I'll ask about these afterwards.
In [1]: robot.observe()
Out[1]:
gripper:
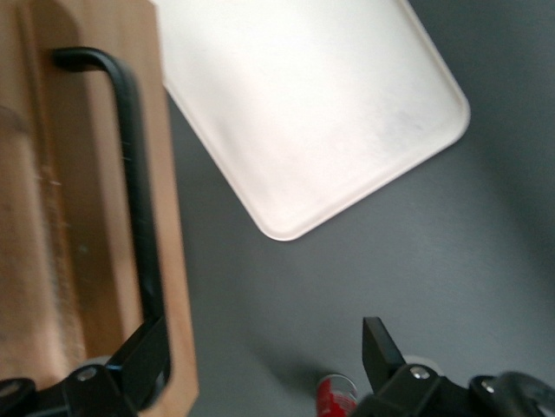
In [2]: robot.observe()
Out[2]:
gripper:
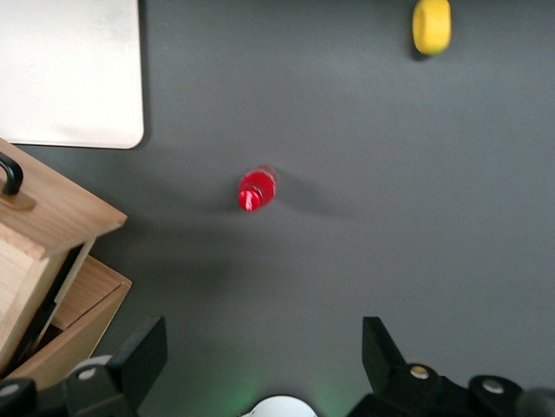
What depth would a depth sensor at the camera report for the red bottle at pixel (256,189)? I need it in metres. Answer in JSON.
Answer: {"estimate_m": 0.416}
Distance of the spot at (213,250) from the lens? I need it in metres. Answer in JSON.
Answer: {"estimate_m": 0.631}
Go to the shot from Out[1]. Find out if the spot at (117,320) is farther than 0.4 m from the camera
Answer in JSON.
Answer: {"estimate": false}
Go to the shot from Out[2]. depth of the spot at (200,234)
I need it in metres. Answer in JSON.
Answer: {"estimate_m": 0.625}
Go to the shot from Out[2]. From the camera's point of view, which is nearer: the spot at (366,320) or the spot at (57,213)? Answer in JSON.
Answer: {"estimate": "spot at (366,320)"}
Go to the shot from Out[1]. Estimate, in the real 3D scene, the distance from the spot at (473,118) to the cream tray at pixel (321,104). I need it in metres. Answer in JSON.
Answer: {"estimate_m": 0.172}
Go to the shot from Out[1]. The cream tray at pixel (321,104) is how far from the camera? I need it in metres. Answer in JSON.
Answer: {"estimate_m": 0.392}
